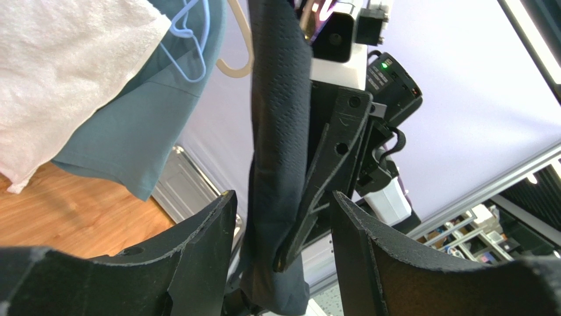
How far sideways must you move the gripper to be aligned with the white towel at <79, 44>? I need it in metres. Left: 0.263 metres
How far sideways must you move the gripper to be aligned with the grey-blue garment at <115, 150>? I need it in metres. Left: 0.267 metres
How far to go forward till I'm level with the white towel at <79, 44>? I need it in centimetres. About 25.9 centimetres
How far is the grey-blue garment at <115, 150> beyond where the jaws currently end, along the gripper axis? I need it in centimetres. About 21.4 centimetres
